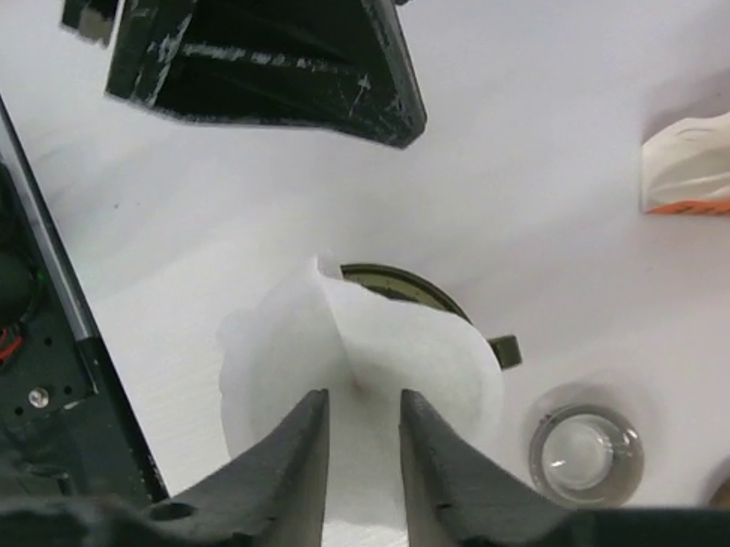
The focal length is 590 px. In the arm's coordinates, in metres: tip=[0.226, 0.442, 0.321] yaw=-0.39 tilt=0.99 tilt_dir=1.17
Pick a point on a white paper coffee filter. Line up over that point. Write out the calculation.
White paper coffee filter: pixel (320, 331)
Spot straight below the gripper: (366, 398)
Gap right in the image ≈ -0.018 m
Gap up in the image ≈ 0.029 m
Image right, in the arm's axes = (cos(yaw), sin(yaw)) = (cos(-0.39), sin(-0.39)) = (0.925, -0.380)
Image up, in the arm's axes = (-sin(yaw), cos(yaw)) = (0.380, 0.925)
Move = gap right · image right + gap up · image up = -0.018 · (0.925, -0.380) + 0.029 · (0.380, 0.925) = (-0.006, 0.034) m
Target = tip + move = (0.226, 0.442) + (-0.006, 0.034) = (0.220, 0.476) m
Distance to move = √((-0.006)² + 0.034²) = 0.035 m
Already lined up (within 0.02 m)? 0.035 ≥ 0.02, so no
